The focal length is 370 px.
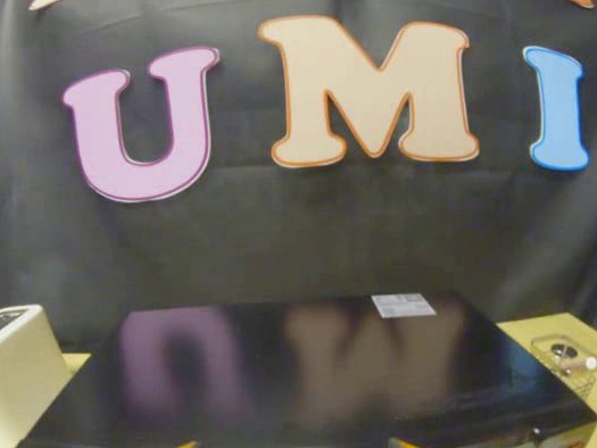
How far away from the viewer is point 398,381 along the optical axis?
0.19 metres

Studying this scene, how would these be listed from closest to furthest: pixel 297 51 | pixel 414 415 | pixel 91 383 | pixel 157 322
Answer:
1. pixel 414 415
2. pixel 91 383
3. pixel 157 322
4. pixel 297 51

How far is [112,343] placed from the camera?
0.823 ft

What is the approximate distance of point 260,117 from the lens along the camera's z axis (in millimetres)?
574

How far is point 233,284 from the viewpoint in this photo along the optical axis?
2.045ft

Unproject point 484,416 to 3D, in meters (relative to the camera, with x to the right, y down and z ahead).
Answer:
(0.095, 0.105, 0.145)

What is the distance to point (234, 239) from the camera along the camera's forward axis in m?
0.61

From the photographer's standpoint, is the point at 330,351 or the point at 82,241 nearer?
the point at 330,351

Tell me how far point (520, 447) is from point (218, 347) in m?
0.20

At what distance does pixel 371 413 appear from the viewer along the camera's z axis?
0.16 metres

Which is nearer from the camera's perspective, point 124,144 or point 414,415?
point 414,415

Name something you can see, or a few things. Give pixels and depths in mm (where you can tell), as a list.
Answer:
- small white sticker (401, 305): 294 mm
- small clear container (566, 358)
- toaster oven (299, 386): 188 mm

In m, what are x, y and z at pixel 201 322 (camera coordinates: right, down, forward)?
(-0.079, 0.088, 0.282)

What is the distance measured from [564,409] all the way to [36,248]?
2.719ft

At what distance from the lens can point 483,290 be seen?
63.3 cm

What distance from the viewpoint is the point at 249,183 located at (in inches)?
23.38

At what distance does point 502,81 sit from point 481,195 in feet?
0.85

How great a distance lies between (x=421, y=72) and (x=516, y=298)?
0.52 metres
